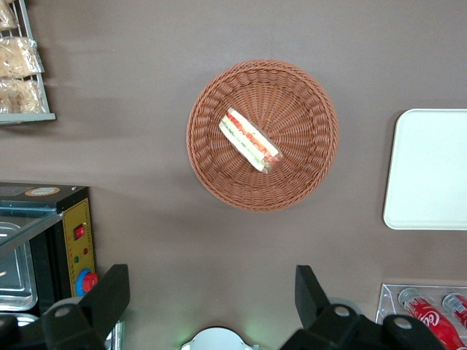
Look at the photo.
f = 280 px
From this vantage point, how far off is the sandwich at pixel <251, 139> in centimetres? Just the number. -> 50.8
From this vantage point, how far off is the round basket at pixel <211, 175> in centimetres? Just the number. -> 58.9
Estimate the round basket at pixel <211, 175>'s real width, not how big it looks in the image. [centimetres] Just the number. -> 29.1
Looking at the sandwich at pixel <251, 139>, how wide is it in centimetres? Just the number. -> 5.2
